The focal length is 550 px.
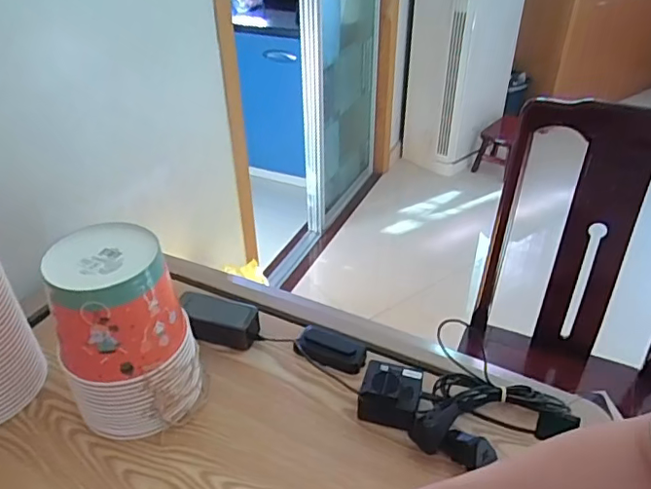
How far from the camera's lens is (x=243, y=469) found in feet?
2.222

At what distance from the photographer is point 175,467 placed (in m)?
0.681

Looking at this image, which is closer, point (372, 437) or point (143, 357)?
point (143, 357)

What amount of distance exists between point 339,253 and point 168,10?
47.11 inches

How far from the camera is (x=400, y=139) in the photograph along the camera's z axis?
2.779m

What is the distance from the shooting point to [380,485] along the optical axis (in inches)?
25.92

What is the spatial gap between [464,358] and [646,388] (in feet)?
2.269

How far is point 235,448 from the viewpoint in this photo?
702 millimetres

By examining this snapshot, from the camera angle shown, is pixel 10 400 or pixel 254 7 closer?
pixel 10 400

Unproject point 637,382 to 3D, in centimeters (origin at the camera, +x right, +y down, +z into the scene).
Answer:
(73.1, 32.2, 127.3)

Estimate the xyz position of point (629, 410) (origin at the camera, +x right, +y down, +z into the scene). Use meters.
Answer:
(0.721, 0.394, 1.291)

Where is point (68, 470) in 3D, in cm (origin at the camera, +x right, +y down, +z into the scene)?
(-31.9, 28.1, 68.0)

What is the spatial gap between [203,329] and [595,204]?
2.817 feet

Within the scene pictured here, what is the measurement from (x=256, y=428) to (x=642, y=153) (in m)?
0.891

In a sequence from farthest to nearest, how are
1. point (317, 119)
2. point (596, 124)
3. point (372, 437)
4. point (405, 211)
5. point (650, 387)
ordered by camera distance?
point (405, 211)
point (317, 119)
point (650, 387)
point (596, 124)
point (372, 437)

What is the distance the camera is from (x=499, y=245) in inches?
50.77

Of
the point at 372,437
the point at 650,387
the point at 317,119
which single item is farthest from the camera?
the point at 317,119

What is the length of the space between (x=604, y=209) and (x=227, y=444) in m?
0.917

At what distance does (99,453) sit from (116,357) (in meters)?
0.155

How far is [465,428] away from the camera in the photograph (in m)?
0.731

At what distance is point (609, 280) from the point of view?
4.060 feet

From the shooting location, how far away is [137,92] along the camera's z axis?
57.59 inches
